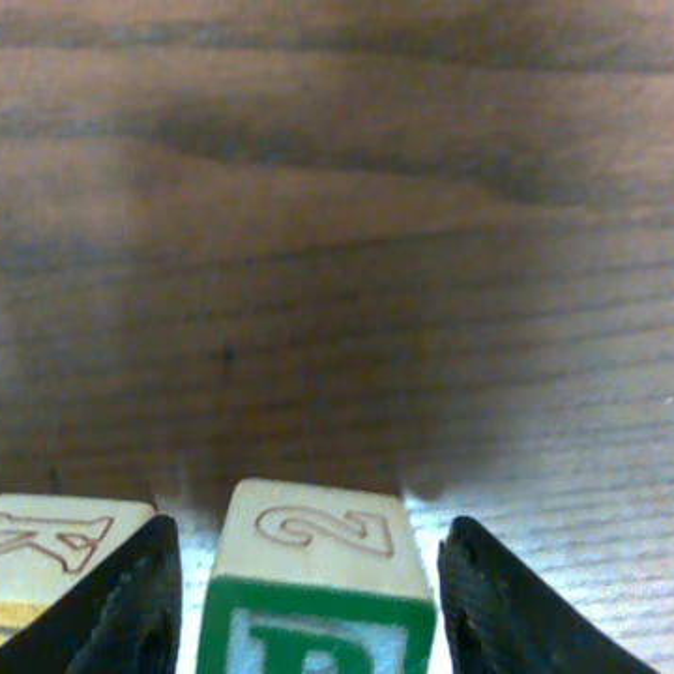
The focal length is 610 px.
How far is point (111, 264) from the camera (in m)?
0.10
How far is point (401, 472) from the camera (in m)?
0.11
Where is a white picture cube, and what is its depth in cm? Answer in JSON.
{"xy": [4, 568], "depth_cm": 8.9}
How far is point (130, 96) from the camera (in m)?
0.10
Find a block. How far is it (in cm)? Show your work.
Location: (321, 598)
Opposite edges: (212, 576), (425, 576)
Apparent size = 425 − 212 = 213 px
Real size ≈ 2.9 cm
Depth = focal length × real size ÷ apparent size = 610 × 2.9 ÷ 213 = 8.3 cm
